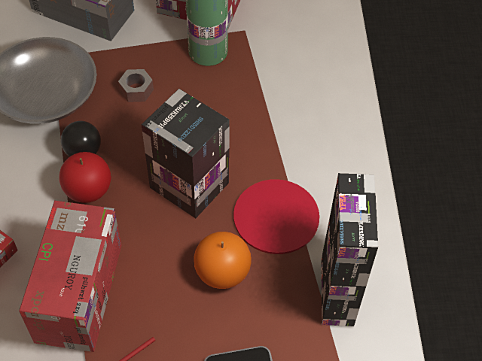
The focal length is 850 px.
Input: Which sits closer to the camera, the coaster at x=276, y=216 or the box at x=71, y=276, in this frame?
(1) the coaster (2) the box
Output: (2) the box
Input: Camera distance of the spot at pixel x=368, y=226?
(1) 1.545 m (2) 0.800 m
Output: (2) 0.800 m
Input: Distance between the box at x=71, y=276 and the coaster at x=276, y=216 please
(1) 0.131 m (2) 0.262 m
Output: (2) 0.262 m
Input: please estimate depth for the nut at x=134, y=79
(1) 0.254 m (2) 1.119 m (3) 0.533 m (4) 0.121 m
Output: (2) 1.119 m
Input: What distance separates the spot at pixel x=65, y=132 from the camera?
(1) 2.170 m (2) 3.153 m (3) 1.493 m (4) 1.027 m
Output: (4) 1.027 m
Input: Estimate depth: the spot at pixel x=236, y=206.
(1) 1.473 m (2) 2.133 m (3) 1.018 m
Output: (3) 1.018 m
Input: Estimate how far from the lens the ball at x=80, y=138 is.
(1) 1.707 m (2) 1.020 m
Output: (2) 1.020 m
Input: In this picture, how far from the camera is the spot at pixel x=349, y=268?
(1) 0.519 m (2) 0.827 m
Output: (2) 0.827 m
